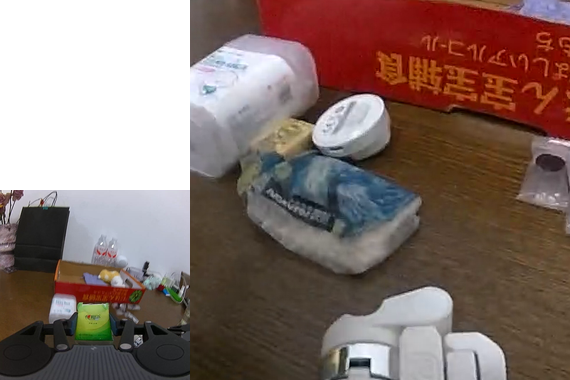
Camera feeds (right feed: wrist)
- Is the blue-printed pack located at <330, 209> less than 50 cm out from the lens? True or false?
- True
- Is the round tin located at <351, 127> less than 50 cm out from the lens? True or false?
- True
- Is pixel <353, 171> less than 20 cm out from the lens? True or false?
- False
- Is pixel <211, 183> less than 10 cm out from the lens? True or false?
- False
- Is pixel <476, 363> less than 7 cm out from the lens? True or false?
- False
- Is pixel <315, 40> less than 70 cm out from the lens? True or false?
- True
